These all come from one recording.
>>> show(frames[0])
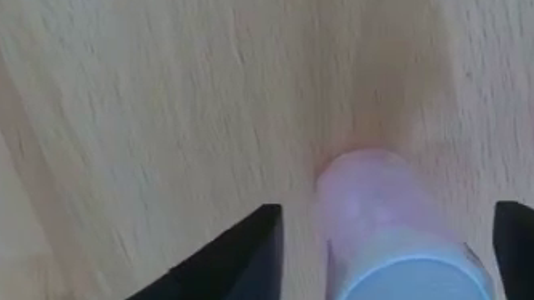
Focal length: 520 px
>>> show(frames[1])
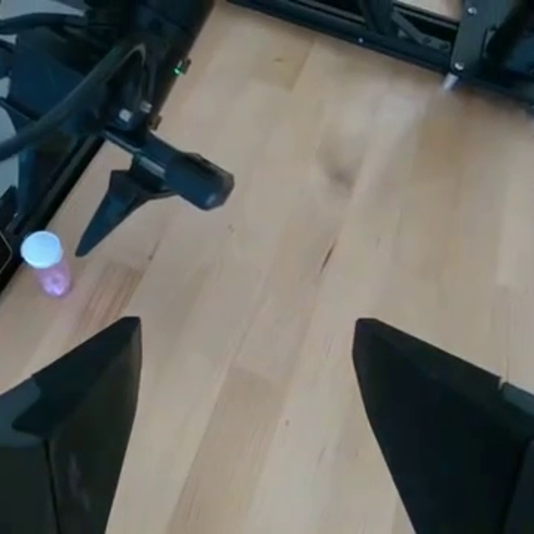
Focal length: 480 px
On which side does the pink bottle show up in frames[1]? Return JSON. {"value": "left"}
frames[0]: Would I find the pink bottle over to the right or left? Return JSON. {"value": "right"}
